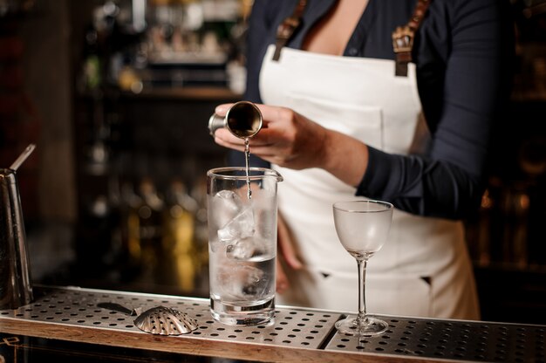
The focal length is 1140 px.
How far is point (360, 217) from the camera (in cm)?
128.1
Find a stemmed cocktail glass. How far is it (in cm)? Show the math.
Pixel: (363, 245)
Edge pixels: (361, 334), (363, 200)
Span in the image = sqrt((363 - 361)^2 + (334 - 200)^2) = 134 px
True span: about 15.3 cm
Depth = focal length * true span / span in the image = 1140 * 15.3 / 134 = 130.2 cm
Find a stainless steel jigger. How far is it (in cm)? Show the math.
Pixel: (238, 120)
Edge pixels: (208, 125), (262, 117)
Span in the image = sqrt((262 - 208)^2 + (125 - 117)^2) = 55 px
True span: about 6.3 cm
Depth = focal length * true span / span in the image = 1140 * 6.3 / 55 = 130.6 cm
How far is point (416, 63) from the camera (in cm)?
171.1
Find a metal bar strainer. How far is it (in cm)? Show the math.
Pixel: (157, 319)
Edge pixels: (97, 305), (197, 327)
Span in the image = sqrt((197 - 97)^2 + (327 - 305)^2) = 102 px
True span: about 11.9 cm
Depth = focal length * true span / span in the image = 1140 * 11.9 / 102 = 133.0 cm
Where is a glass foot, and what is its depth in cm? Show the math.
Pixel: (361, 326)
Edge pixels: (336, 326), (387, 326)
Span in the image = 387 - 336 = 51 px
True span: about 6.0 cm
Depth = focal length * true span / span in the image = 1140 * 6.0 / 51 = 134.1 cm
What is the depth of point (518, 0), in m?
2.627
